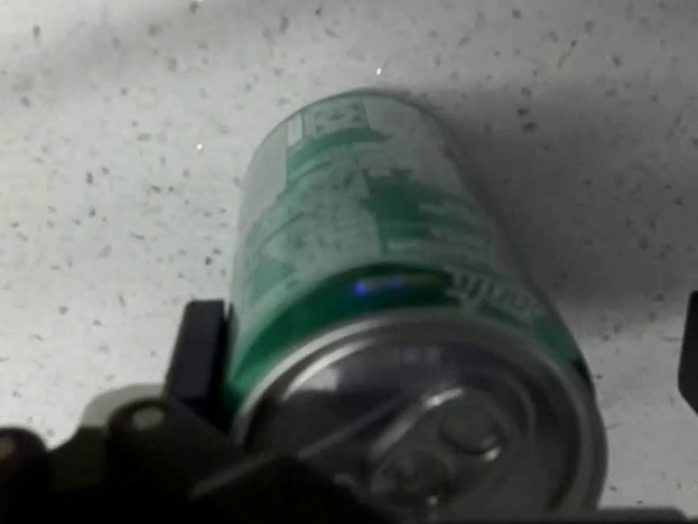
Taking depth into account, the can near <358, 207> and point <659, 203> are 4.2 inches apart.
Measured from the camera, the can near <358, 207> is 5.6 inches away.
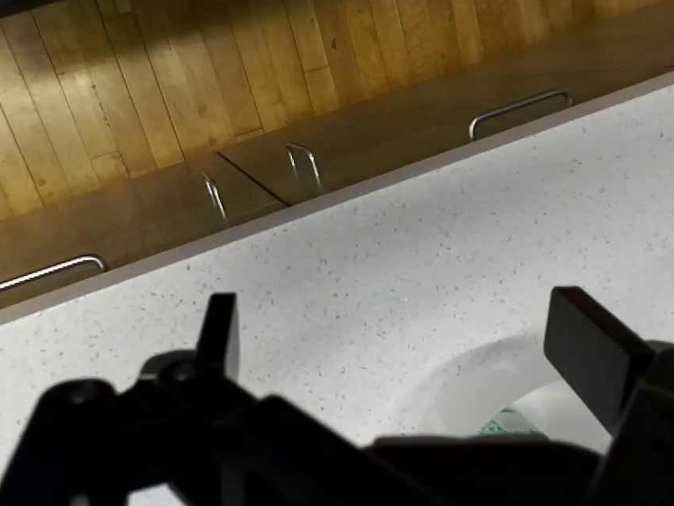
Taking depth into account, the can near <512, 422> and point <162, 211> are 17.6 inches apart.
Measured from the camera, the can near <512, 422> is 16.7 inches away.
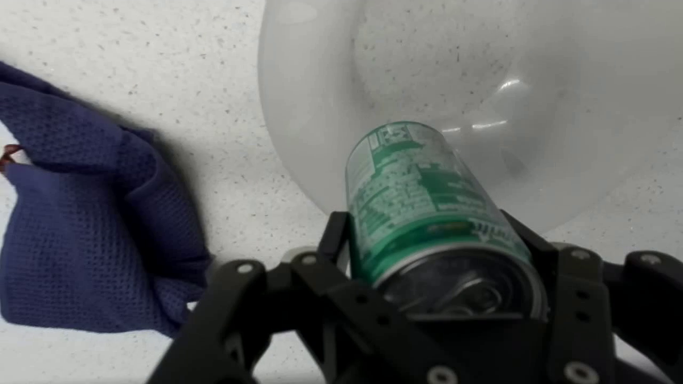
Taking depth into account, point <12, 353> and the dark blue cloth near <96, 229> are 10.2 inches apart.
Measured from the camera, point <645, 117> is 10.5 inches away.
